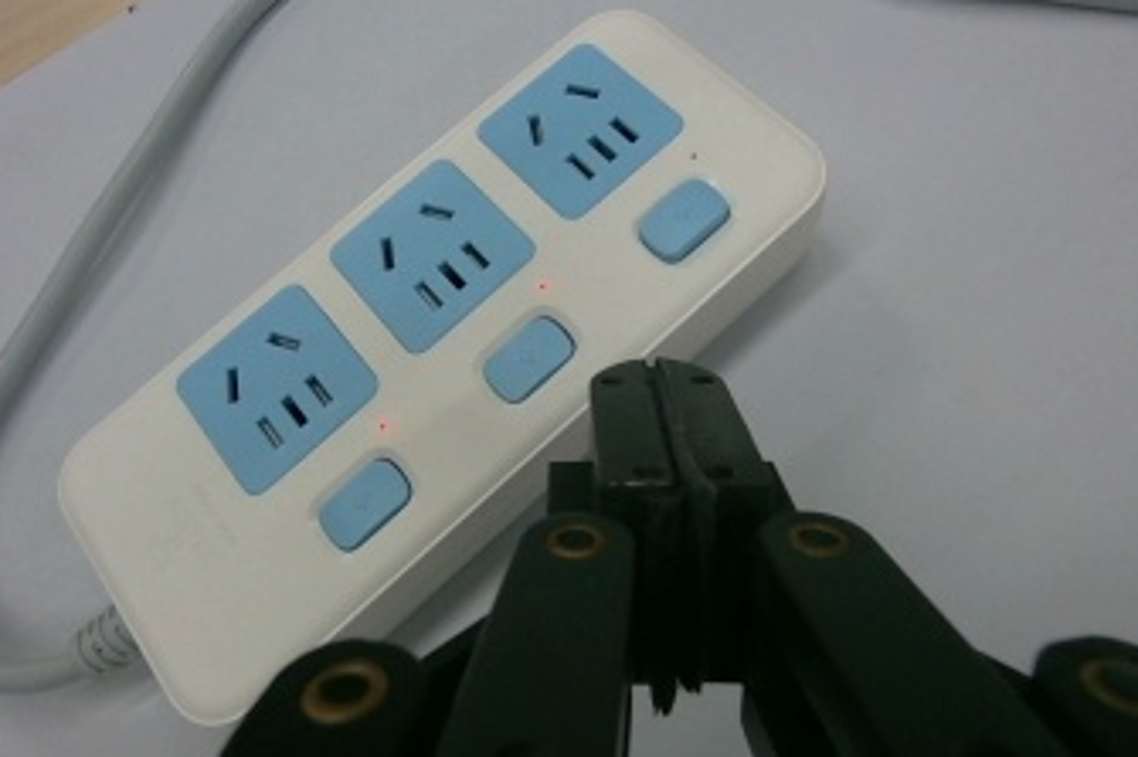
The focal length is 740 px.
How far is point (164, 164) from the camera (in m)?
0.214
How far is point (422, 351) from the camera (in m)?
0.150
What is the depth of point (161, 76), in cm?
22.6
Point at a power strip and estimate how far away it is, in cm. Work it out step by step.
Location: (453, 351)
Opposite edges: (129, 623), (757, 98)
Size in the image = √((757 − 129)² + (623 − 98)²) = 819 px
Actual size ≈ 16.5 cm
Distance = focal length × actual size / size in the image = 740 × 16.5 / 819 = 14.9 cm
